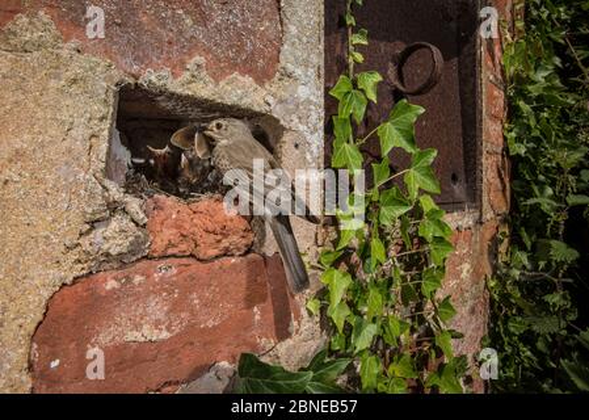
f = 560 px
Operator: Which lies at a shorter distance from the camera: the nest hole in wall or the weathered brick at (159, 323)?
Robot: The weathered brick
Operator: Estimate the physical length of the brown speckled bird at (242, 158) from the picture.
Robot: 5.5 inches
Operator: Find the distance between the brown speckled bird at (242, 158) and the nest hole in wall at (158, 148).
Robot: 3.0 inches
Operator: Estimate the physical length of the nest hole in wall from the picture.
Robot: 5.3 inches
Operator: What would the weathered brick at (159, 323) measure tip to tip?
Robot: 6.7 inches
